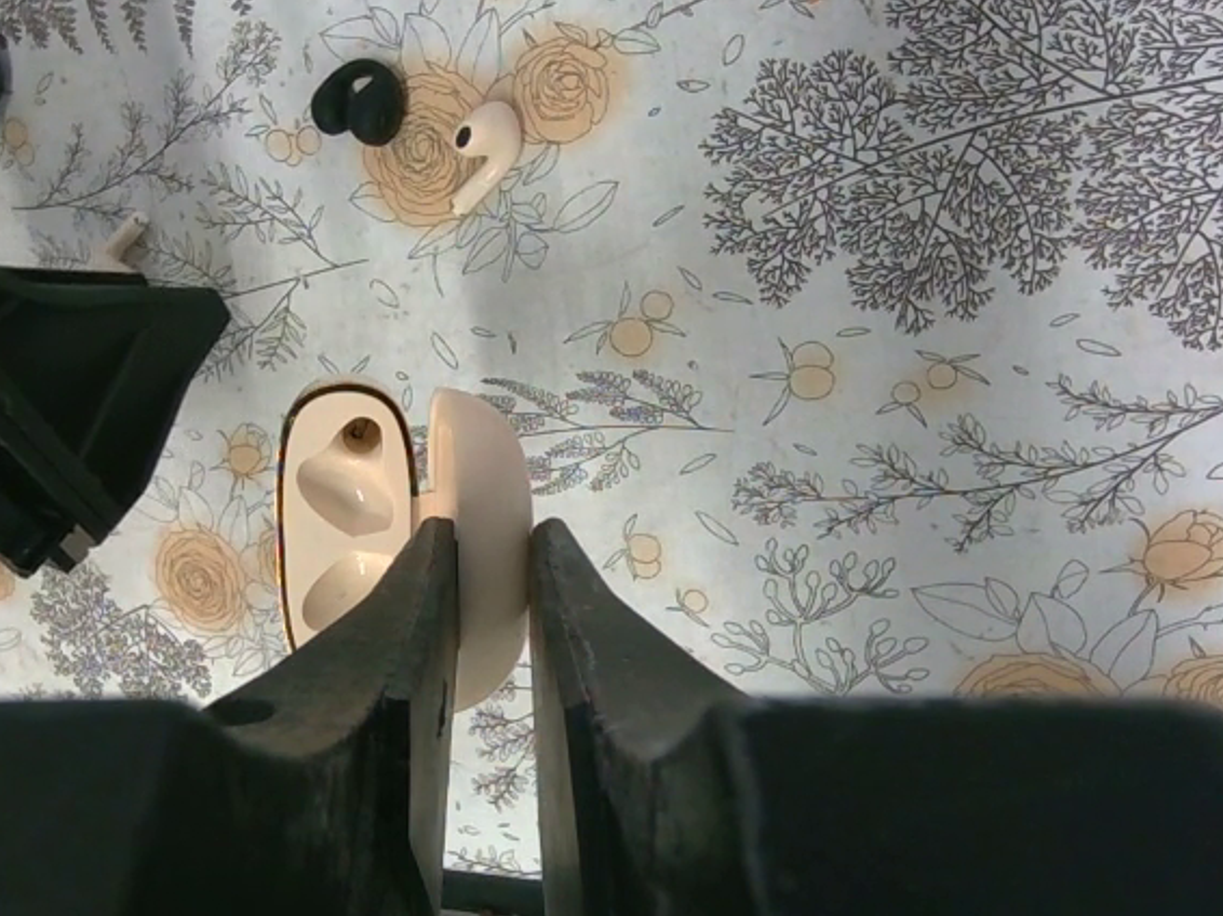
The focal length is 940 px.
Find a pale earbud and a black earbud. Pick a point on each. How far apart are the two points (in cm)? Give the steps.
Pale earbud: pixel (487, 135), depth ≈ 23.7 cm
Black earbud: pixel (359, 100), depth ≈ 25.1 cm
Offset in the image plane ≈ 3.7 cm
Depth offset = 25.1 − 23.7 = 1.4 cm
Total distance = √(offset in the image plane² + depth offset²) = √(3.7² + 1.4²) = 4.0 cm
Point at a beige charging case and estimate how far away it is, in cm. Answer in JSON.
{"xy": [353, 510], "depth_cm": 15.5}
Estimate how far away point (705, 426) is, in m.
0.25
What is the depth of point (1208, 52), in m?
0.19
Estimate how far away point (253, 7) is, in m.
0.27
